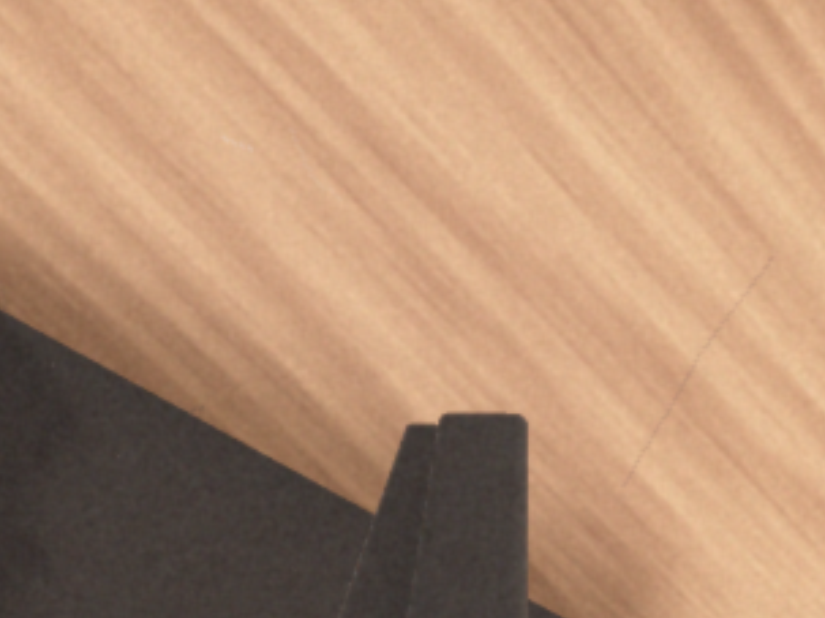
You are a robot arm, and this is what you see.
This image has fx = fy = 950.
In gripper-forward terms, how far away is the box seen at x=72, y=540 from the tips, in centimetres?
5.8 centimetres
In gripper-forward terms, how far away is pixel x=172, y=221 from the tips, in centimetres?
10.1 centimetres
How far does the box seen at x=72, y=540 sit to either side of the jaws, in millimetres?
98 millimetres left
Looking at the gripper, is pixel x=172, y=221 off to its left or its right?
left
